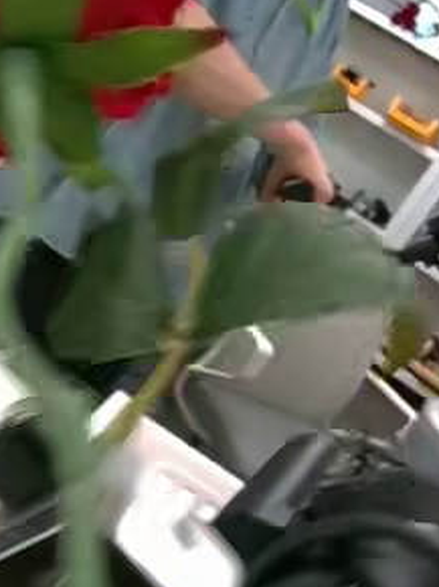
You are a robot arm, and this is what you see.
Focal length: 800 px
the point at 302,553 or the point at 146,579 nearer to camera In the depth comparison of the point at 302,553 and the point at 146,579, the closer one is the point at 146,579.
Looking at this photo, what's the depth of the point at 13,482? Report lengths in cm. Seen from the camera, the point at 13,482 lies at a depth of 14.7 cm.
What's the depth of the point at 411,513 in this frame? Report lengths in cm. The z-distance from the camera to the point at 411,513 is 24.0 cm.
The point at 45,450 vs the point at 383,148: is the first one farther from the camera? no
